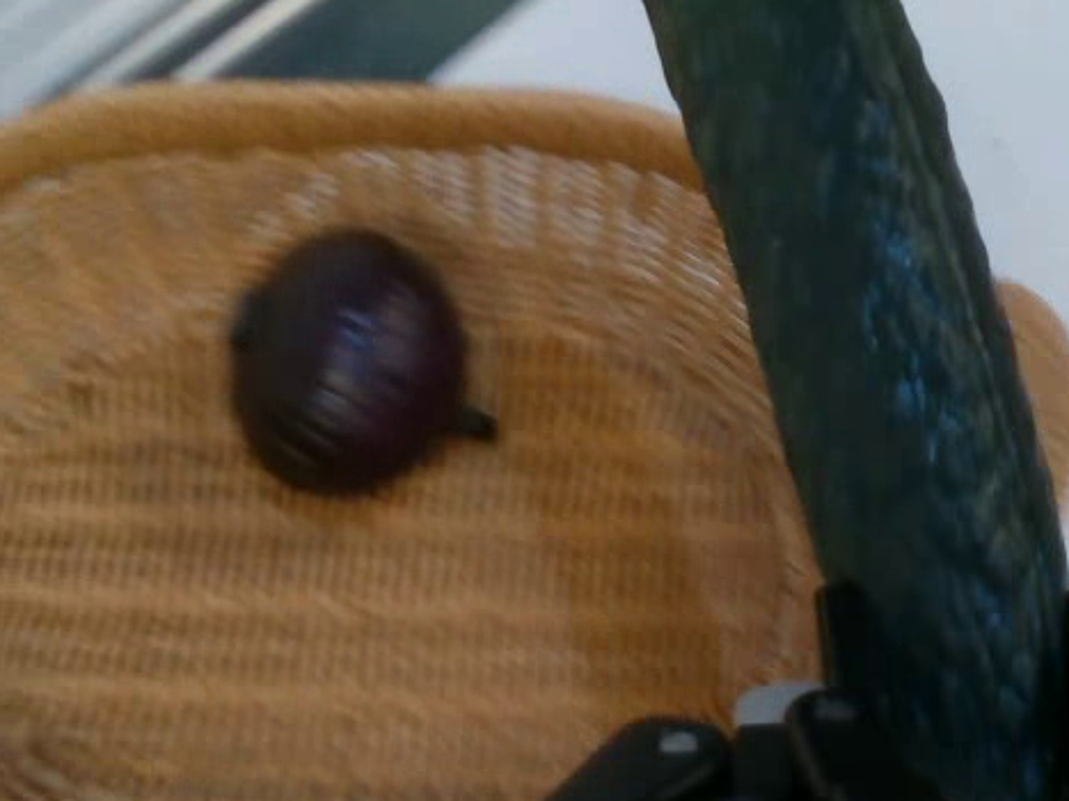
(1) Do you know how wide the purple onion is?
Solution: 6.9 cm.
(2) I want to know how far the purple onion is from the camera.
Solution: 39.9 cm.
